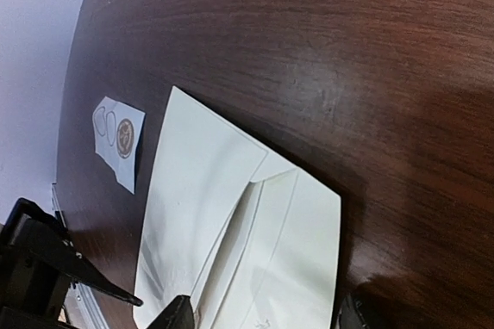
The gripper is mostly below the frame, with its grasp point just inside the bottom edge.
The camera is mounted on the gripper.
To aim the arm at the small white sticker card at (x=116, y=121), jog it 0.129 m left and 0.021 m up.
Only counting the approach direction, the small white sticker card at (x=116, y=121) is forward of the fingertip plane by 0.163 m.
